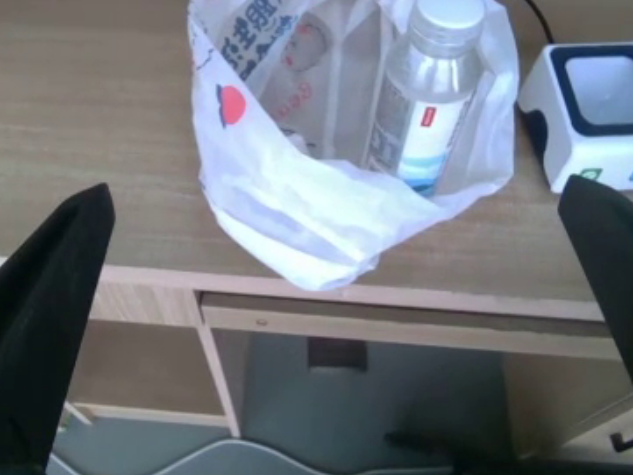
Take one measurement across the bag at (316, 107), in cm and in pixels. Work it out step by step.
Actual span ~ 25.7 cm
Edge pixels: (194, 114), (515, 97)
Span in the image = sqrt((515 - 194)**2 + (114 - 97)**2) = 321 px
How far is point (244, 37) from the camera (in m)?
0.512
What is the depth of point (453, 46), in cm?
30.8
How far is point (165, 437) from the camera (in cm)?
104.3
